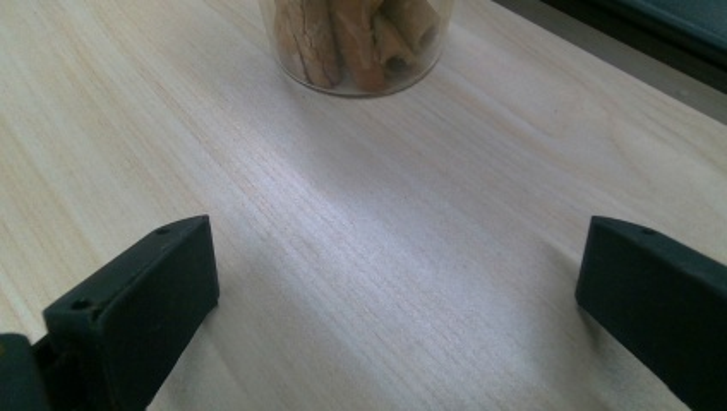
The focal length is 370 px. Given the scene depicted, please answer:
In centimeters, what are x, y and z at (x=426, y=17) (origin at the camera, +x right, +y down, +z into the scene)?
(1.9, -5.6, 11.2)

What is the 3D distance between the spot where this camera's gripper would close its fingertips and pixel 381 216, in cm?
0.7

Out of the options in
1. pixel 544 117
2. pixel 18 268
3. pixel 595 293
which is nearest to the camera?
pixel 595 293

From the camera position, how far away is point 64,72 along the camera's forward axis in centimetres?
13.3

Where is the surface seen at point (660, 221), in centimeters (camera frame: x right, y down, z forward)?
(8.5, 0.5, 10.6)

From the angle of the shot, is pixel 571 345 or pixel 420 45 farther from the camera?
pixel 420 45

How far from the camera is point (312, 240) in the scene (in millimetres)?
103

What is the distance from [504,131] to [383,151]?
40mm

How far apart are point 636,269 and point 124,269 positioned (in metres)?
0.091

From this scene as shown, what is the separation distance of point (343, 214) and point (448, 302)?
0.037m

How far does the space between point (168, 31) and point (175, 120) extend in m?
0.046

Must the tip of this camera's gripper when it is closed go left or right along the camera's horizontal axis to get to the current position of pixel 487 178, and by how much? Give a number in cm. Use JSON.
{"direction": "right", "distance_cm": 2.9}

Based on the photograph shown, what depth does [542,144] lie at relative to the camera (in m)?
0.118

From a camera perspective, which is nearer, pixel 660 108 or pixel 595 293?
pixel 595 293

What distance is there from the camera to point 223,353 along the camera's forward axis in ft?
0.296

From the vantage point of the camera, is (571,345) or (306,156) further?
(306,156)

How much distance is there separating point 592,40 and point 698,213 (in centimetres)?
7.3

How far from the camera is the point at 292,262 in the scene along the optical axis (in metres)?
0.101

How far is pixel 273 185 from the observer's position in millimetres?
111

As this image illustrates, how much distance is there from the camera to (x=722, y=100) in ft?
0.413

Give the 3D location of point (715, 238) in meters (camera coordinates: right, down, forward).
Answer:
(0.099, 0.010, 0.104)

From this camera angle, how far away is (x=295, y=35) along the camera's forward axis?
0.112m

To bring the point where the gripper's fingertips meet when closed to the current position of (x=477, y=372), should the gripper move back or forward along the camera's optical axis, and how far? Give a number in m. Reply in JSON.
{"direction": "back", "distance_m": 0.024}

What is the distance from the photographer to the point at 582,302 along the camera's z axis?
3.57 inches

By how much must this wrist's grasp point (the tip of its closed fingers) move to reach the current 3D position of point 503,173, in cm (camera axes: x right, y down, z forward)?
(3.4, -1.6, 0.1)

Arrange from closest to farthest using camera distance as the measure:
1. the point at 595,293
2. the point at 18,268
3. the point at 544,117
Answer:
the point at 595,293 → the point at 18,268 → the point at 544,117

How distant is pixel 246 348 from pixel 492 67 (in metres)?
0.121
